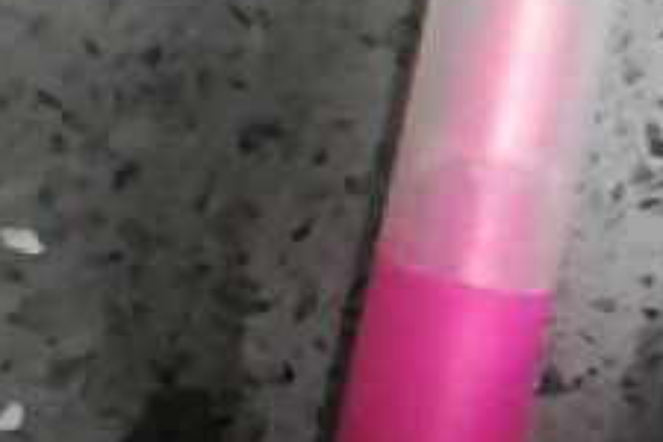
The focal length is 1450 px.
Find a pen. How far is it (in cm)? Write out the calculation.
Pixel: (458, 440)
Edge pixels: (355, 342), (533, 380)
Size in pixels = √((533 − 355)² + (380 − 342)²) = 182 px
Real size ≈ 1.5 cm
Distance = focal length × real size / size in pixels = 1450 × 1.5 / 182 = 12.0 cm
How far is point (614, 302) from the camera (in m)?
0.130
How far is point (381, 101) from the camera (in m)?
0.131
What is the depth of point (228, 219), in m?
0.131
